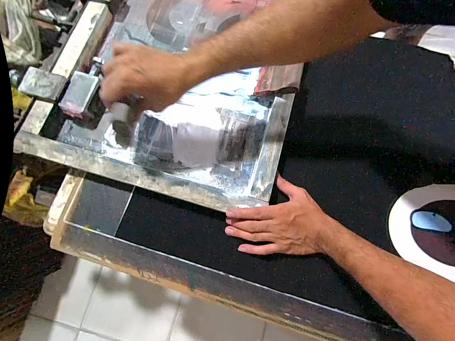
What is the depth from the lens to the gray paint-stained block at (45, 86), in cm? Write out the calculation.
Edges: (22, 77), (62, 92)
True size parallel to the image plane ≈ 7.9 cm
Size in pixels = √((62 - 22)² + (92 - 77)²) = 43 px
Focal length ≈ 230 px
Distance = focal length · true size / size in pixels = 230 · 7.9 / 43 = 42.3 cm
